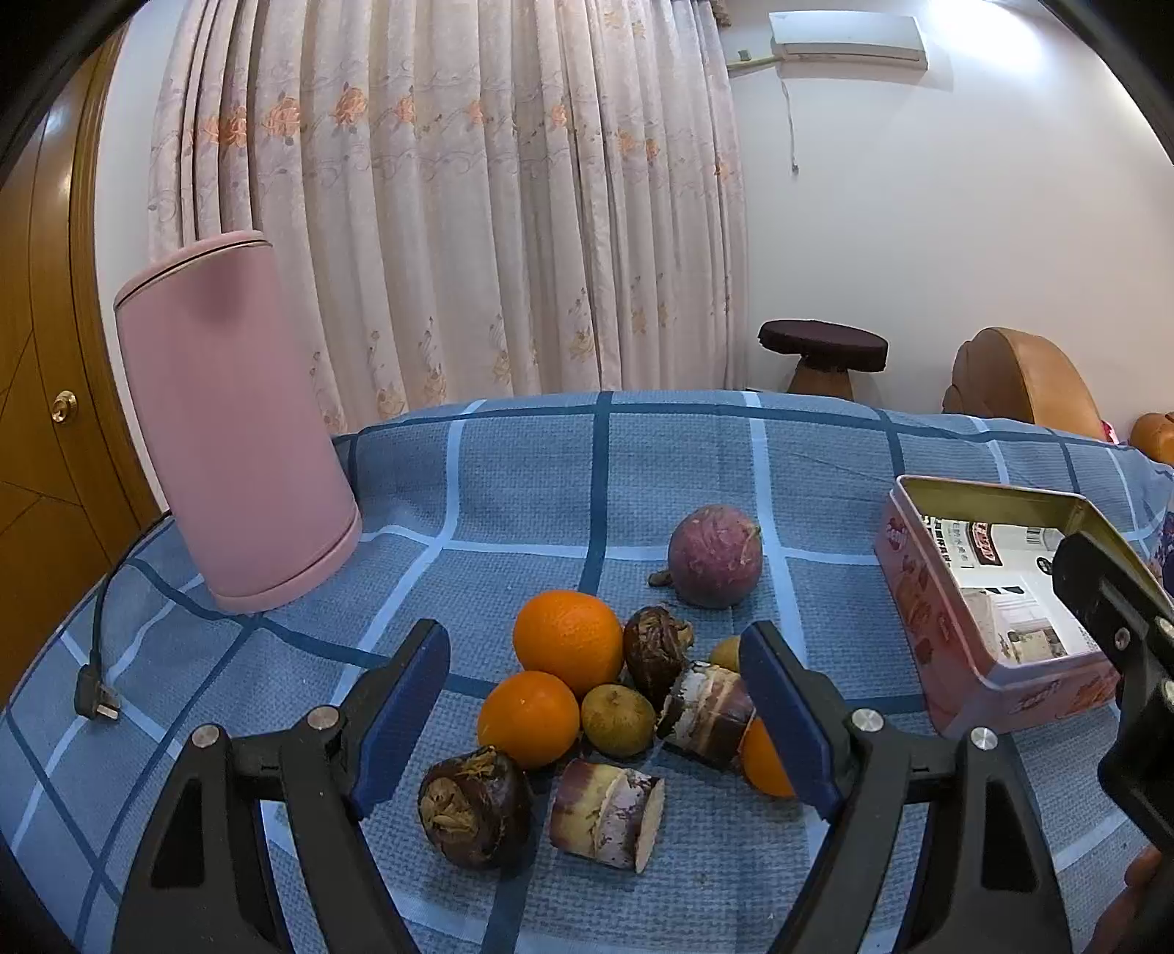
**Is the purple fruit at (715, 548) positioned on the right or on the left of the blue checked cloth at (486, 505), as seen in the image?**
right

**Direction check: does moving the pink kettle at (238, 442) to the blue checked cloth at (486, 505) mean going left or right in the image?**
right

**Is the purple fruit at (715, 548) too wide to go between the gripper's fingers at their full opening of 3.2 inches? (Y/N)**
N.

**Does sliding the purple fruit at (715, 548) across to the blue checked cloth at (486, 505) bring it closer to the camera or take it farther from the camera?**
farther

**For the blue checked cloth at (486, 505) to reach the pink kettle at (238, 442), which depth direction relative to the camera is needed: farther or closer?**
closer

